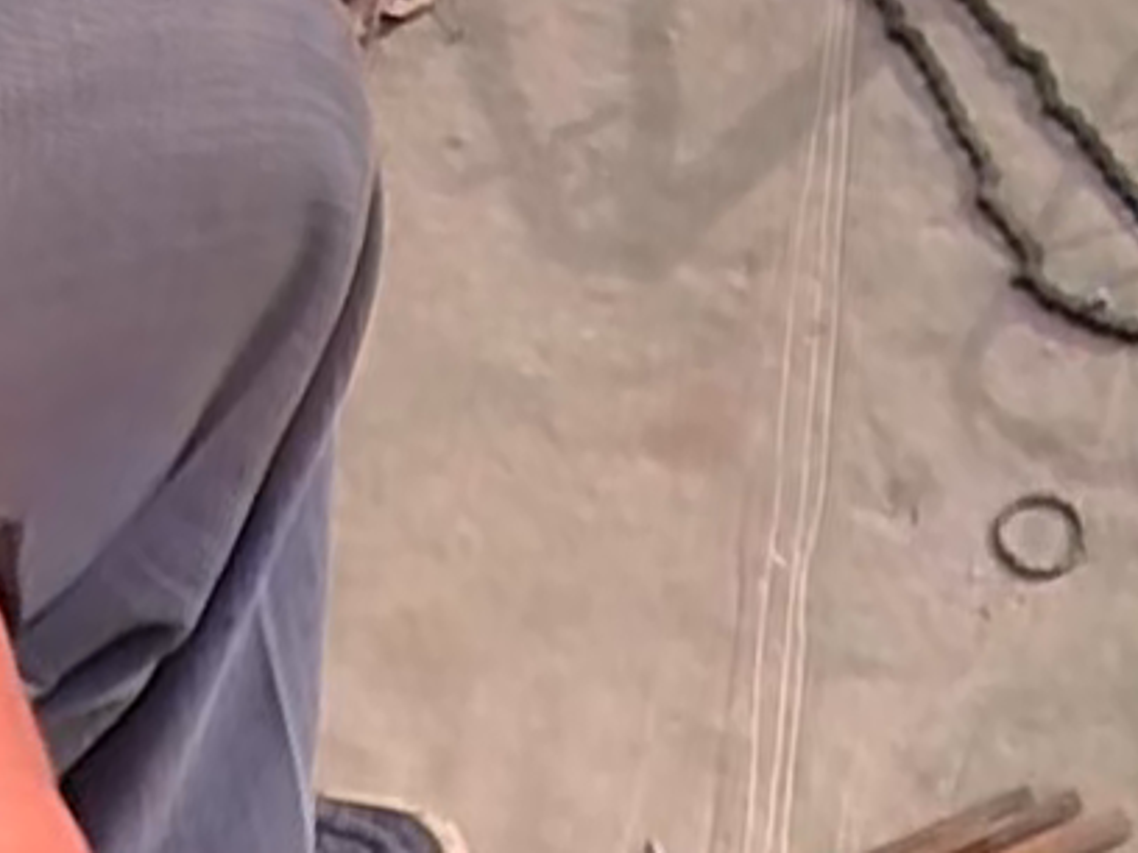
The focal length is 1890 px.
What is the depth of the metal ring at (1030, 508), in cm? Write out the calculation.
Edges: (987, 536), (1085, 536)
Actual span ≈ 3.9 cm
Apparent span = 1085 - 987 = 98 px
Distance from the camera = focal length * actual span / apparent span = 1890 * 3.9 / 98 = 75.2 cm
